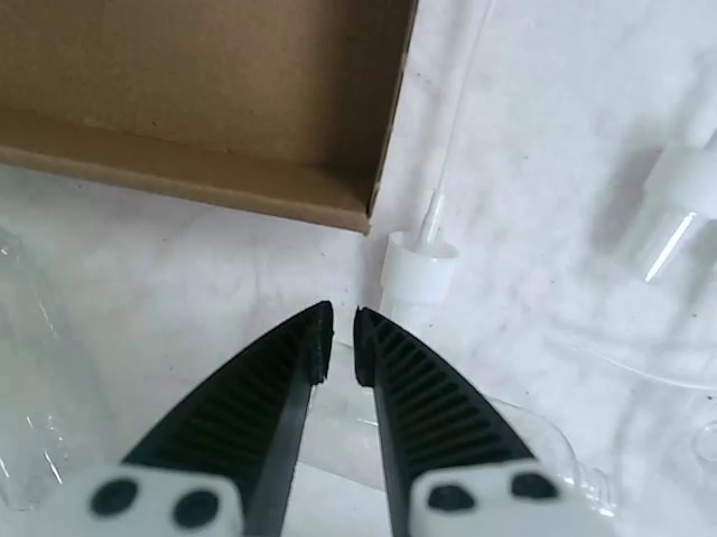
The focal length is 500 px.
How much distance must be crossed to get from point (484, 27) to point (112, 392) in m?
0.19

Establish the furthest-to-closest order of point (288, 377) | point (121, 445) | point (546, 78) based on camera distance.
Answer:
point (121, 445) → point (546, 78) → point (288, 377)

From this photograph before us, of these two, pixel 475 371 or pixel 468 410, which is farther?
pixel 475 371

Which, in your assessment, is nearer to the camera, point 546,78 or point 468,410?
point 468,410

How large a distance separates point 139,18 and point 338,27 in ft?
0.20

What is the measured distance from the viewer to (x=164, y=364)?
0.634 feet

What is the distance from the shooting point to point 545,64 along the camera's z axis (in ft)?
0.51

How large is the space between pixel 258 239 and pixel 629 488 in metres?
0.17

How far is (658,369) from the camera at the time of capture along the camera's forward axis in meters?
0.18

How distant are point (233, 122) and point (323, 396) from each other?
10.5cm

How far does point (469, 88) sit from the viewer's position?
0.16m

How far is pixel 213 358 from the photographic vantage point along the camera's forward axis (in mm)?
192

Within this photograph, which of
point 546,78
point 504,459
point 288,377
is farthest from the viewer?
point 546,78

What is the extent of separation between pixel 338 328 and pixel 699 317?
12.5cm

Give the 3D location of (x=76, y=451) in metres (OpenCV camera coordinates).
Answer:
(-0.119, 0.075, 0.208)

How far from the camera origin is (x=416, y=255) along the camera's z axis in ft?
0.56

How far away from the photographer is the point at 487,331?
0.592 feet

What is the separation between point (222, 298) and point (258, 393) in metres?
0.09

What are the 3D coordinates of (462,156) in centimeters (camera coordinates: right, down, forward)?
(3.0, -3.7, 16.3)

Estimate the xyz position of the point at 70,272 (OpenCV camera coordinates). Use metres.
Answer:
(-0.109, 0.001, 0.185)

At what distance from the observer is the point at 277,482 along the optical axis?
0.09m

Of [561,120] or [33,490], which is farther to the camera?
[33,490]

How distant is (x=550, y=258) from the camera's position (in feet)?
0.56
